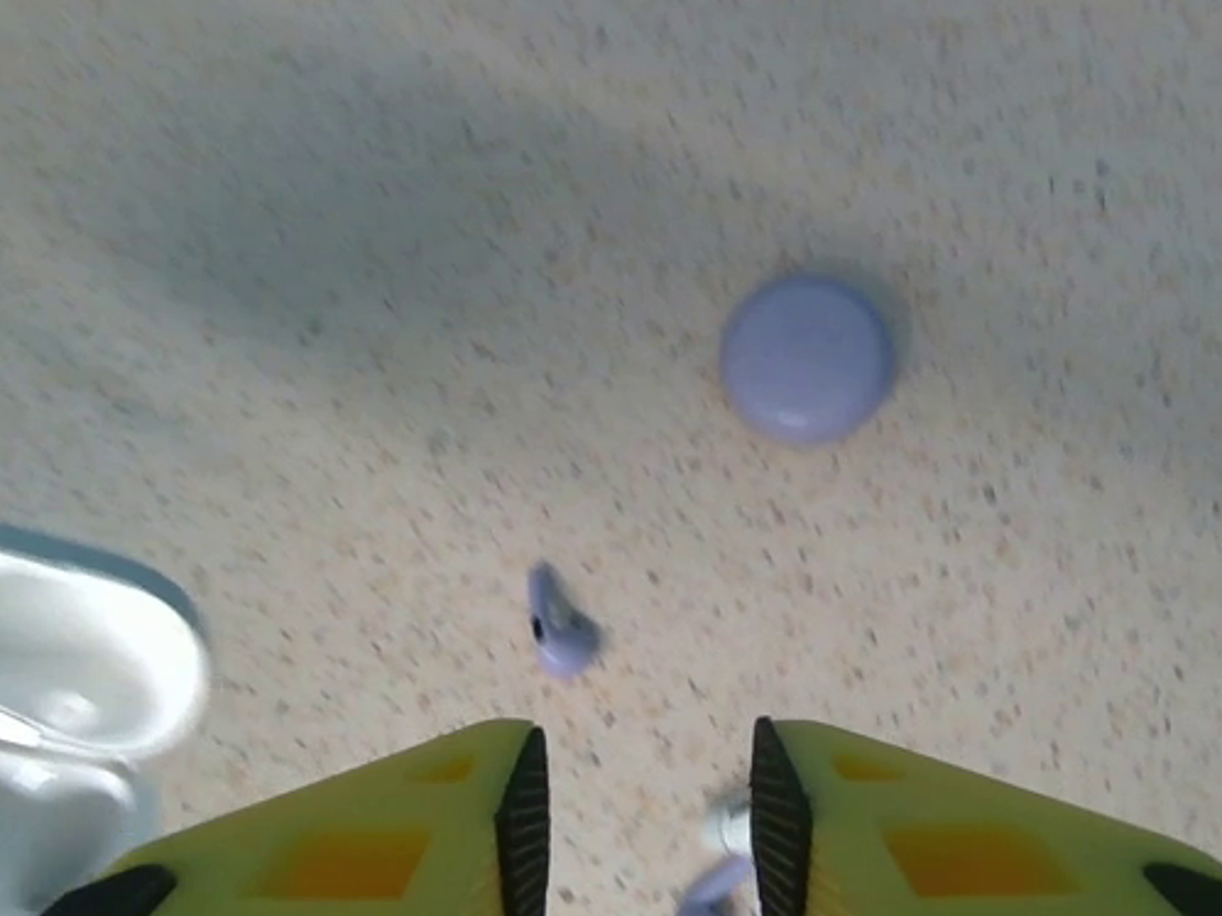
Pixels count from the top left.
1. If the goal is to get the case at (25,664) farther from the photo's vertical midline, should I tap its left or right side?
Right.
2. If the items were listed from top to bottom as they appear in the image, would the earbud at (564,635) come before the round purple disc?
No.
3. Hooking the round purple disc and towing it leftward across the picture would take it which way, toward the centre or away from the centre?
Toward the centre.
4. Which way should I push the round purple disc to get it farther from the earbud at (564,635): left or right, from the camera's view?
Right.
